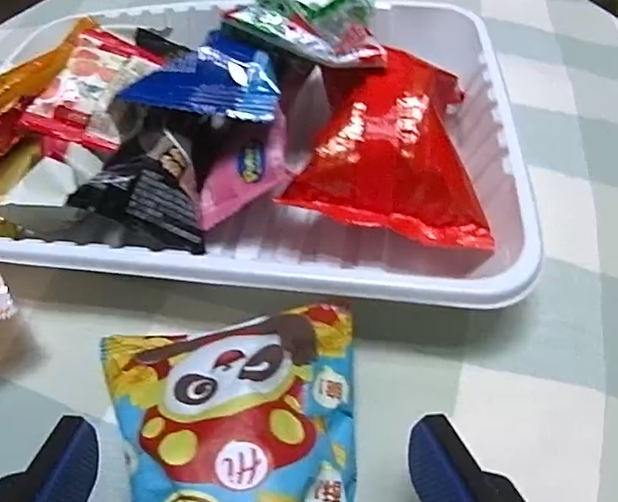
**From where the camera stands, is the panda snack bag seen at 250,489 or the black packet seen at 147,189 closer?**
The panda snack bag, it seems.

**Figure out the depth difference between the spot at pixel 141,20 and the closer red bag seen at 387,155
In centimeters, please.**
11.4 centimeters.

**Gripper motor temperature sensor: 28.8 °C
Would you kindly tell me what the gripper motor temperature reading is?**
28.8 °C

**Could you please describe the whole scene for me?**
A white plastic tray holding colourful, shiny wrapped packets sits on a pale checked cloth. In front of it lies a light-blue packet with a cartoon panda on it, between the two dark tips of a gripper.

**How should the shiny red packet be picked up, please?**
Gently, without crushing it.

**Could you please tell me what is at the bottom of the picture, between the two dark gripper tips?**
It is a small sealed packet with a cartoon panda printed on it.

